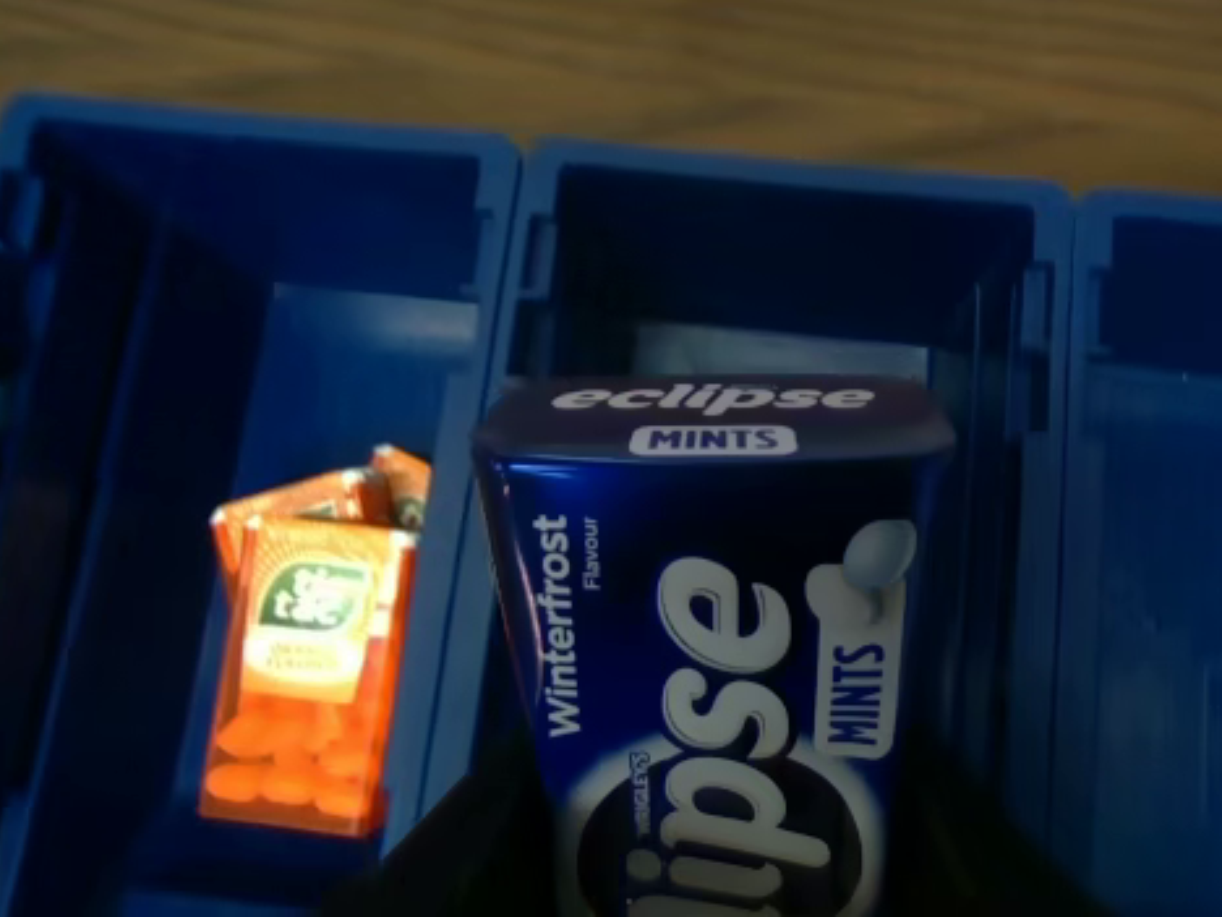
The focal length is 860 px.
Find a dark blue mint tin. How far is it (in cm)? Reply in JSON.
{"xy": [721, 628], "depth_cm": 6.3}
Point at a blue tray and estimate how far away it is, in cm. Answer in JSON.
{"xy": [1056, 225], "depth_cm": 15.3}
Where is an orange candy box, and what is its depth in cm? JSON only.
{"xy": [301, 670], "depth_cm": 17.0}
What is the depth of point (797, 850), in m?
0.069
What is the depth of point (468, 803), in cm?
6.5
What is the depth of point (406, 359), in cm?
22.2
